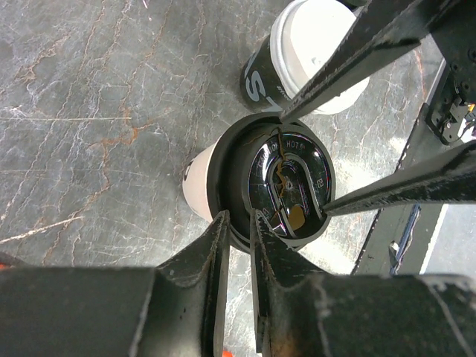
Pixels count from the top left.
Question: Work out how far left or right the black lid at (285, 186) is from the claw. [cm] Tell me briefly.
Answer: It comes to 2.8 cm right.

Question: How far forward is the black lid at (285, 186), measured from the fingertips along where the gripper points? [cm] Tell me briefly.
Answer: 2.6 cm from the fingertips.

